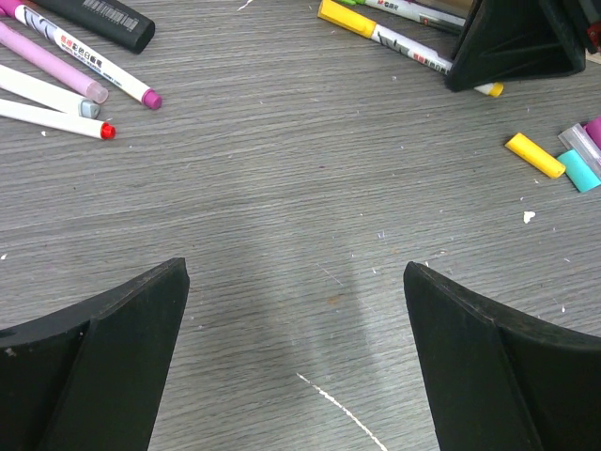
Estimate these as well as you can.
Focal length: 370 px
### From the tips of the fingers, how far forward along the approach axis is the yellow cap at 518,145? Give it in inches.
Along where the gripper points, the separation between its tips and the yellow cap at 518,145 is 4.7 in.

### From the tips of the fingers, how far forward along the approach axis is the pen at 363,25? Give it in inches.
Along where the gripper points, the separation between its tips and the pen at 363,25 is 7.4 in.

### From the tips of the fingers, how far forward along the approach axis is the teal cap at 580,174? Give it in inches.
Along where the gripper points, the separation between its tips and the teal cap at 580,174 is 4.1 in.

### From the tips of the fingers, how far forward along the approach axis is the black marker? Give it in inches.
Along where the gripper points, the separation between its tips and the black marker is 6.1 in.

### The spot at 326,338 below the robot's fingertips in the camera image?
Yes.

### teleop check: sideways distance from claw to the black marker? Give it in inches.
The lateral move that lines the hand up with the black marker is 4.5 in left.

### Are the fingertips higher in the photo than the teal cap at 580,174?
No.

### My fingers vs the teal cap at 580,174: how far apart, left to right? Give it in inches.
The left/right displacement of the teal cap at 580,174 relative to the tool tip is 7.6 in right.

